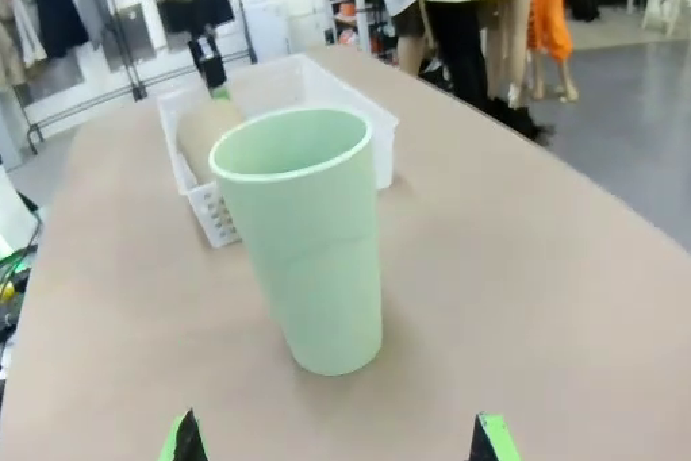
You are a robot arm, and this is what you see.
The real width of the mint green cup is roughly 70 mm.
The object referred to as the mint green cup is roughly 168 mm long.
